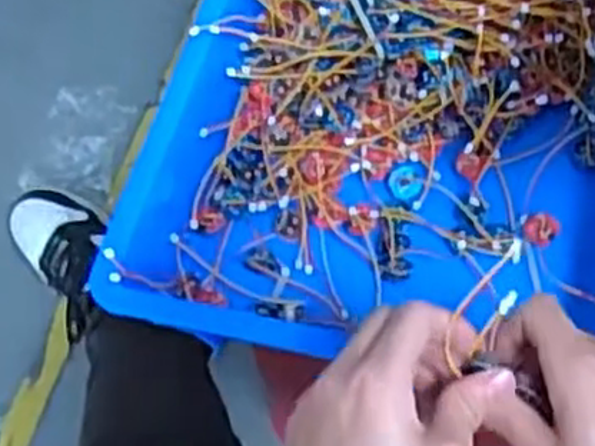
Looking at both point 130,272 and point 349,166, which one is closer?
point 130,272

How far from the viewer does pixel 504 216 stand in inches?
23.33

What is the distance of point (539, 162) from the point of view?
1.967 feet

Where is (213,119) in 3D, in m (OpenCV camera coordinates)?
(-0.052, -0.065, 0.618)

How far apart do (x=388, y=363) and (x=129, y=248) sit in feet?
0.726

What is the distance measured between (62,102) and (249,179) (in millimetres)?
604

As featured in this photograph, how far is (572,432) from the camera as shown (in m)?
0.381

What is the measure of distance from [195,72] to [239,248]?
0.112m

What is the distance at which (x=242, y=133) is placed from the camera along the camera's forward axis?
2.074ft

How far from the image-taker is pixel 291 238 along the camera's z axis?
61.0cm

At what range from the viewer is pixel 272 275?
0.602 m

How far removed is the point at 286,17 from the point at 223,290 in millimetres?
181

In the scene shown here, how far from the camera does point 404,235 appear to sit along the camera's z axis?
59.3cm

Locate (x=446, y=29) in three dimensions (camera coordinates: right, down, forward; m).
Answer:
(0.092, -0.120, 0.592)

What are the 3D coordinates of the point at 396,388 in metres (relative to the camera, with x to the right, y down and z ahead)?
(0.039, 0.064, 0.381)

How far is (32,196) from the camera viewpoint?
1.093 metres

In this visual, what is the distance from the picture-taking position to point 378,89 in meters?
0.623

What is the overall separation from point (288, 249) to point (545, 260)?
0.158 meters

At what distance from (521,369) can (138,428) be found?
0.380 meters
